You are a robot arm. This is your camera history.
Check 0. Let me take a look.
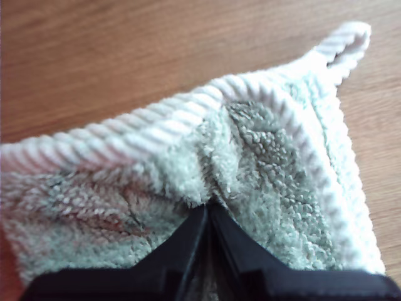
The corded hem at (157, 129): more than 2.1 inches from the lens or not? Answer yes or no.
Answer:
yes
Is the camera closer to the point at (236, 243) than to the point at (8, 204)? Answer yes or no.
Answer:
yes
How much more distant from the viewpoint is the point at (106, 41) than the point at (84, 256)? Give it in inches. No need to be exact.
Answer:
approx. 1 inch
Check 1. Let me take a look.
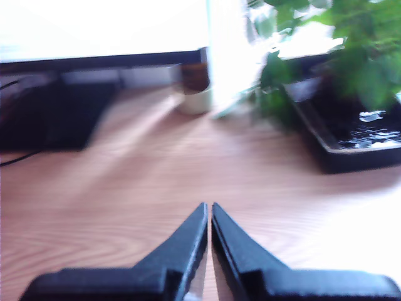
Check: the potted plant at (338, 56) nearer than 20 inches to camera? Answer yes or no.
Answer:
yes
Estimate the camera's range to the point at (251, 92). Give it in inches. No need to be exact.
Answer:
approx. 19 inches
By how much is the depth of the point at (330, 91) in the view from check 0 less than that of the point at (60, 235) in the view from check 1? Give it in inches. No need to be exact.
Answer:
8 inches
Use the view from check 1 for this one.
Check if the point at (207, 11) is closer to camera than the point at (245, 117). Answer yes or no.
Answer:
yes
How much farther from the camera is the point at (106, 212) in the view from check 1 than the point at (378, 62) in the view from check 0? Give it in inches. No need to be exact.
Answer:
7 inches
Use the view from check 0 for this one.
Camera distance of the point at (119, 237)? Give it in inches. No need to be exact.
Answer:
approx. 5 inches
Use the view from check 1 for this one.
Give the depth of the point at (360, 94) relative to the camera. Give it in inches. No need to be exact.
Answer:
approx. 14 inches
